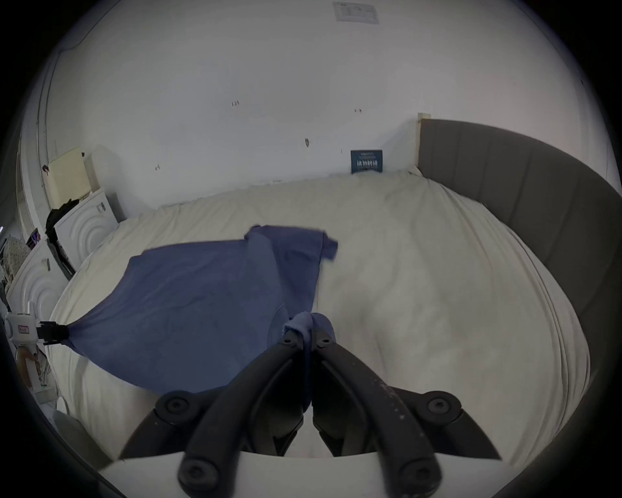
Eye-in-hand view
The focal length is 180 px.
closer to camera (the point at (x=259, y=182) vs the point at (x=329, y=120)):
The point at (x=329, y=120)
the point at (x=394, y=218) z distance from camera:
447 mm
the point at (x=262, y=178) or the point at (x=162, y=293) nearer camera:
The point at (x=162, y=293)
